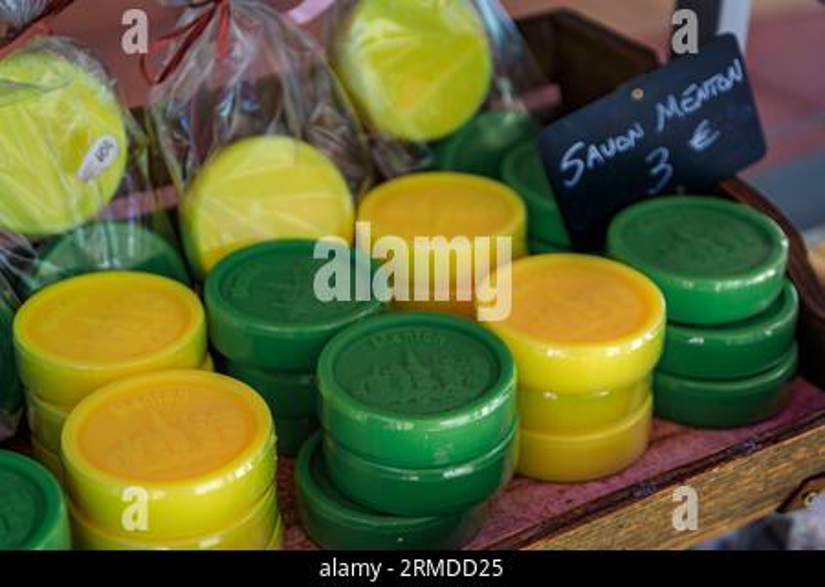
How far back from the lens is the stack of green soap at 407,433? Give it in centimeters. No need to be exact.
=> The stack of green soap at 407,433 sits about 62 cm away.
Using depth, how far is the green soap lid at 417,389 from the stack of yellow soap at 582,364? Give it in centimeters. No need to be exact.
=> Best guess: 6 cm.
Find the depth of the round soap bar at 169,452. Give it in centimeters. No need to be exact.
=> Roughly 61 cm.
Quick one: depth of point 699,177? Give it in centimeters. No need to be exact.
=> 77 cm from the camera.
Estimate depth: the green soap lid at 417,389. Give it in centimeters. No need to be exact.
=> 64 cm or so.
